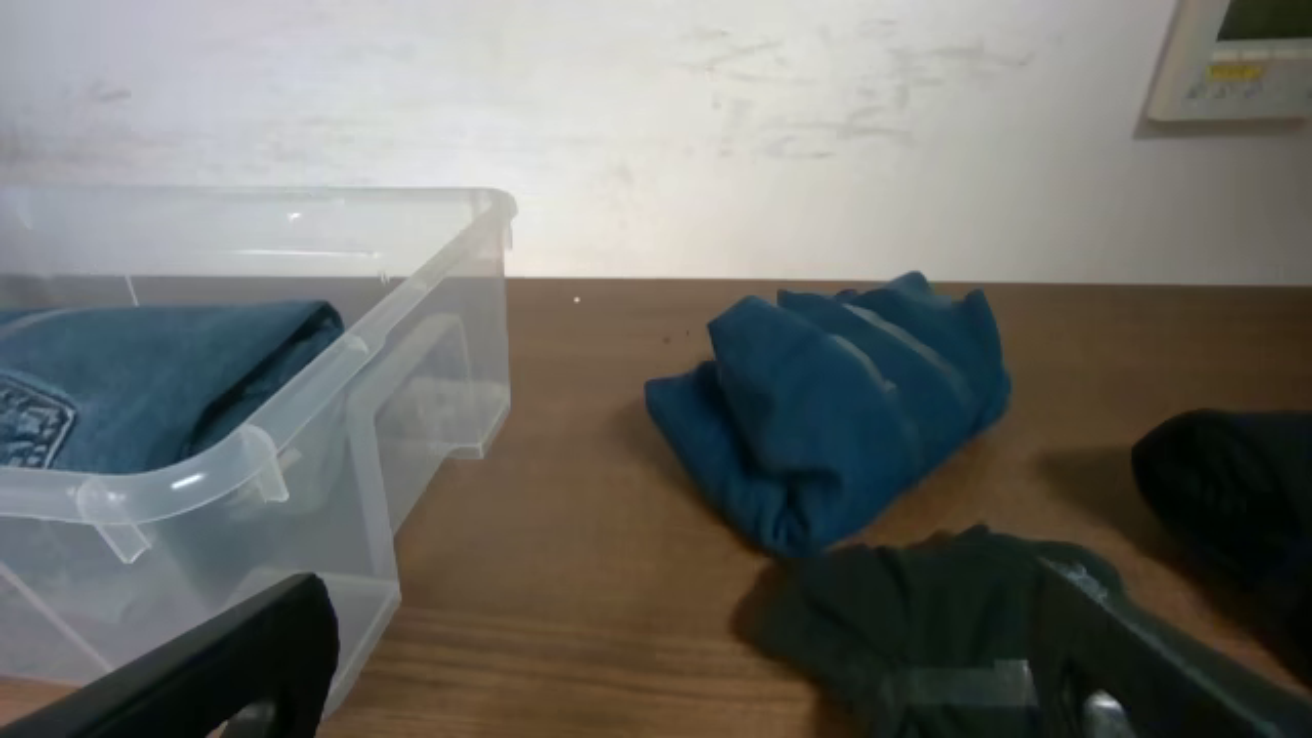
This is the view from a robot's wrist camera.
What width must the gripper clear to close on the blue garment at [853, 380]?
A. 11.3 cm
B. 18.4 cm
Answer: A.
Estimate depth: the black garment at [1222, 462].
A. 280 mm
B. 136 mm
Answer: A.
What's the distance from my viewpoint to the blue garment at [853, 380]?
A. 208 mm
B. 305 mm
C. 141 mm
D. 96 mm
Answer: B.
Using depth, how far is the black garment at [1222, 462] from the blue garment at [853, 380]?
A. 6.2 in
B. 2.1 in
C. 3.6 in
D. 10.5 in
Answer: A.
